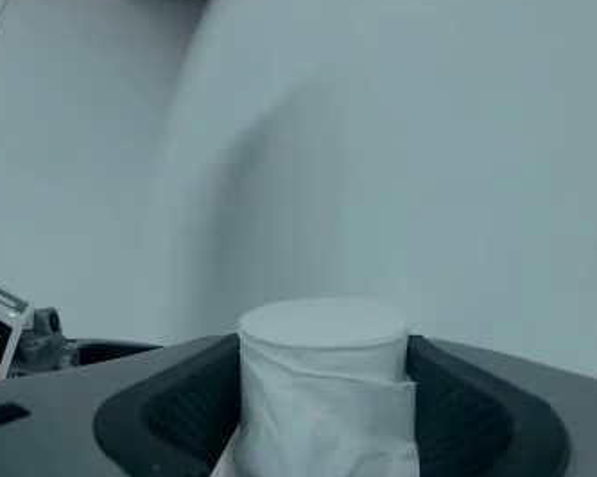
Point to the roll.
(321,364)
